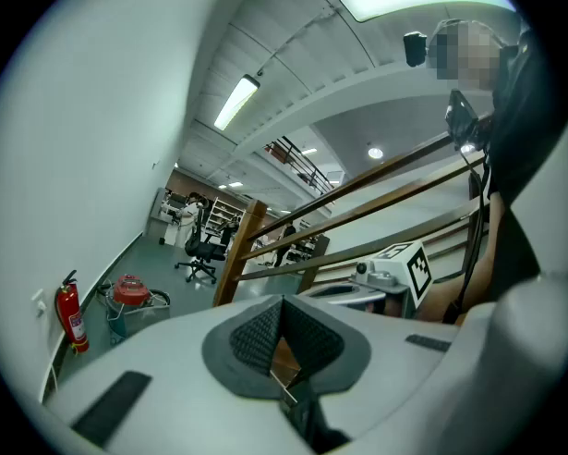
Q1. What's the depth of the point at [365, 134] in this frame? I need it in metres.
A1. About 3.27 metres from the camera.

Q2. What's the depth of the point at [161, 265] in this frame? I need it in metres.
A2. About 1.56 metres from the camera.

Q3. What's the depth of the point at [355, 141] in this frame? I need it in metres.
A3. About 3.70 metres from the camera.

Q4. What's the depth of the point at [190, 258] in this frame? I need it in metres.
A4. About 2.29 metres from the camera.

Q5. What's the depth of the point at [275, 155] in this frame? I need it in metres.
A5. About 3.63 metres from the camera.

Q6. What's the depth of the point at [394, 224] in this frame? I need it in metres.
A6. About 1.64 metres from the camera.

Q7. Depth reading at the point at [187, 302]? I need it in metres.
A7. Somewhere near 1.20 metres.

